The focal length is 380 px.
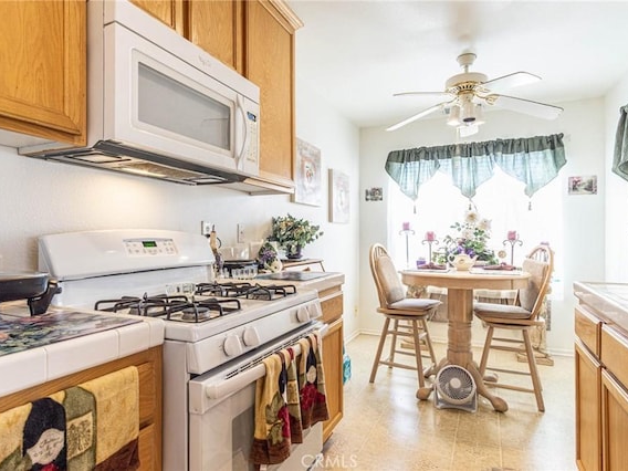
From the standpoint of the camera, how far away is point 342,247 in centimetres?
406

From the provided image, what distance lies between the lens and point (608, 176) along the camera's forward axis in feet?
11.3

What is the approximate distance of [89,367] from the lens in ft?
2.58

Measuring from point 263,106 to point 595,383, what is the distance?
188cm

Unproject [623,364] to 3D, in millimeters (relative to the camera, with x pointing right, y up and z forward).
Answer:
(934, -389, 1135)

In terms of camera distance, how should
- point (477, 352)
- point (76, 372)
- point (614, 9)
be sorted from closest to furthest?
point (76, 372) < point (614, 9) < point (477, 352)

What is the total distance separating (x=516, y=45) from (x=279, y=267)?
217 centimetres

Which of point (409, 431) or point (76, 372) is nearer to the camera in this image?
point (76, 372)

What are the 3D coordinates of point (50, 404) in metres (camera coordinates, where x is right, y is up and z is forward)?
(-0.49, -0.31, 0.70)

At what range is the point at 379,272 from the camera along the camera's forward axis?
2948 millimetres

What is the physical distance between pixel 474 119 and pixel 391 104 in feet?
4.36

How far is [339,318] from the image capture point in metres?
2.12

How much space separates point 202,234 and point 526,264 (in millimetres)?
2424

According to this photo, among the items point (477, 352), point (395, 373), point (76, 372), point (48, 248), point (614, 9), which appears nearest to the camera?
point (76, 372)

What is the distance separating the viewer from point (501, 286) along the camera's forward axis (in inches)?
92.1

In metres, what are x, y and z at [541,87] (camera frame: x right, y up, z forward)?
(2.00, 1.30, 3.31)

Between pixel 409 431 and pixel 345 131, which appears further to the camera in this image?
pixel 345 131

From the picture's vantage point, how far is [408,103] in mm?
3705

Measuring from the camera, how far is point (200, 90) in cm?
143

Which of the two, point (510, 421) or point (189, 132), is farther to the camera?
point (510, 421)

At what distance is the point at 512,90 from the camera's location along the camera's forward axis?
3344 mm

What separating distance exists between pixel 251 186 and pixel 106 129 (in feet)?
3.29

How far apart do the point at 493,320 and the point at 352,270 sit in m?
1.92
